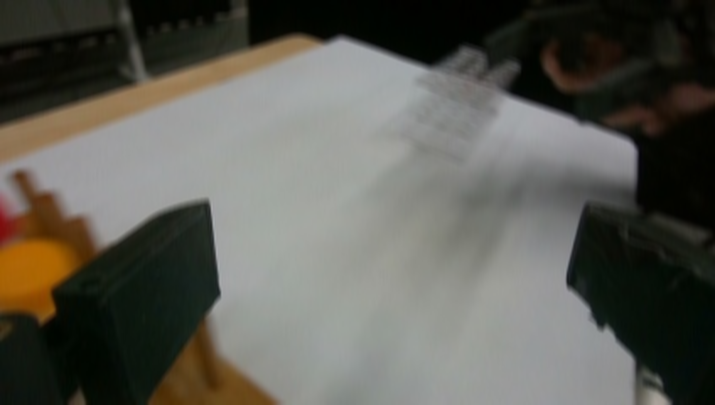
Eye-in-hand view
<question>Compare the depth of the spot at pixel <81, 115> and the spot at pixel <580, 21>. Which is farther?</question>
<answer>The spot at pixel <81, 115></answer>
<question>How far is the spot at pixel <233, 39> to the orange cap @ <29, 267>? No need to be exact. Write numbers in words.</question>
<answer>Two hundred thirty-five centimetres</answer>
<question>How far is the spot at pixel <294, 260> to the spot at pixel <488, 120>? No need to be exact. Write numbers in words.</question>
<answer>Thirty-six centimetres</answer>
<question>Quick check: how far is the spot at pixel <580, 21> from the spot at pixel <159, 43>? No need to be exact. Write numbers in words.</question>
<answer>Two hundred twenty-eight centimetres</answer>
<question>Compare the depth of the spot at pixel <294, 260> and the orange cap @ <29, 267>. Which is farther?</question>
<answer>The spot at pixel <294, 260></answer>
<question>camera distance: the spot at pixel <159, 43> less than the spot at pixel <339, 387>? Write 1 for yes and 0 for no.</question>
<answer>0</answer>
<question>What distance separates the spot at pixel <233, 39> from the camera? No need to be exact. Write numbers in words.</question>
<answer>Two hundred nineteen centimetres</answer>
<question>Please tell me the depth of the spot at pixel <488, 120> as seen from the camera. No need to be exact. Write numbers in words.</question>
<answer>Fifty centimetres</answer>
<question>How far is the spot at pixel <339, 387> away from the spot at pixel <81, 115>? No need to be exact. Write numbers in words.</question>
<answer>Forty-one centimetres</answer>
